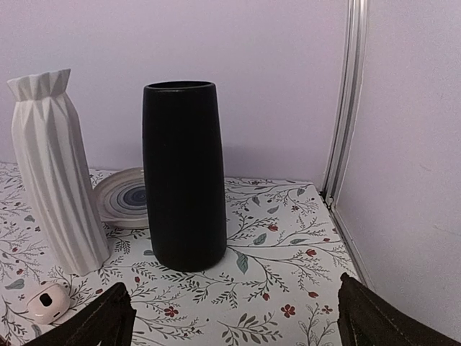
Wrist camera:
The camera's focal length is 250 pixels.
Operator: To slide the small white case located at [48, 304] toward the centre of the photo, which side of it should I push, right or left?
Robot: left
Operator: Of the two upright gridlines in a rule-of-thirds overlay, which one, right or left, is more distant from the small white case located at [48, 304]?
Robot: right
